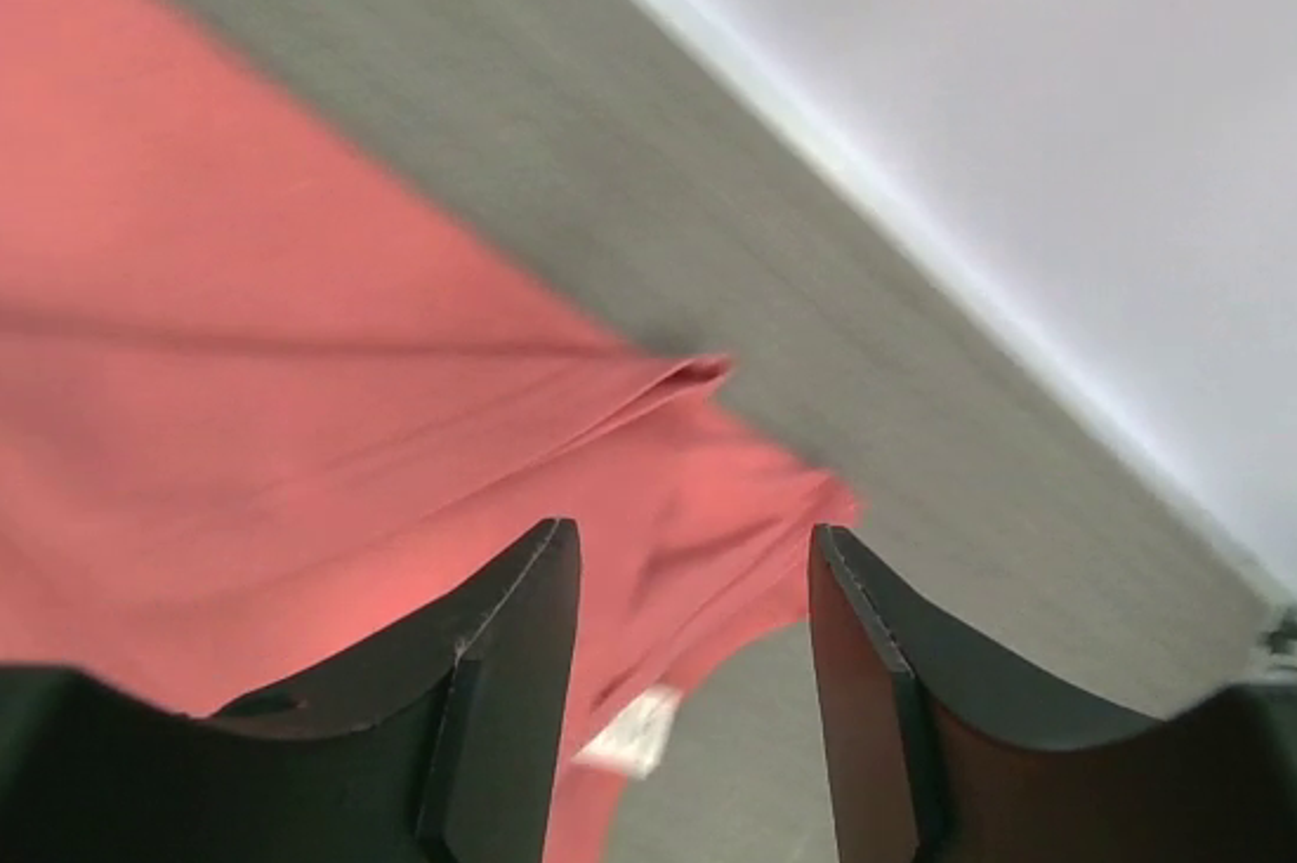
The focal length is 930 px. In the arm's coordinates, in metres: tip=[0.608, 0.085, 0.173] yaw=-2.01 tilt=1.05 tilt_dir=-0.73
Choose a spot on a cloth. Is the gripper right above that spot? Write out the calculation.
Cloth: at (260, 404)
Going straight down, the gripper lands at: (475, 536)
Error right in the image ≈ -0.061 m
Error up in the image ≈ 0.036 m
Image right, in the arm's axes = (cos(yaw), sin(yaw)) = (cos(-2.01), sin(-2.01)) = (-0.425, -0.905)
Image up, in the arm's axes = (-sin(yaw), cos(yaw)) = (0.905, -0.425)
Move = error right × image right + error up × image up = -0.061 × (-0.425, -0.905) + 0.036 × (0.905, -0.425) = (0.059, 0.040) m
Goal = tip + move = (0.608, 0.085) + (0.059, 0.040) = (0.667, 0.125) m
Distance to move = √(0.059² + 0.040²) = 0.071 m
Lined up (within 0.02 m)? 0.071 ≥ 0.02, so no
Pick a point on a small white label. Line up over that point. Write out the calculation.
Small white label: at (633, 746)
Going straight down, the gripper lands at: (475, 536)
Error right in the image ≈ 0.053 m
Error up in the image ≈ -0.067 m
Image right, in the arm's axes = (cos(yaw), sin(yaw)) = (cos(-2.01), sin(-2.01)) = (-0.425, -0.905)
Image up, in the arm's axes = (-sin(yaw), cos(yaw)) = (0.905, -0.425)
Move = error right × image right + error up × image up = 0.053 × (-0.425, -0.905) + (-0.067) × (0.905, -0.425) = (-0.083, -0.019) m
Goal = tip + move = (0.608, 0.085) + (-0.083, -0.019) = (0.525, 0.066) m
Distance to move = √((-0.083)² + (-0.019)²) = 0.085 m
Lined up to begin with (within 0.02 m)? 0.085 ≥ 0.02, so no
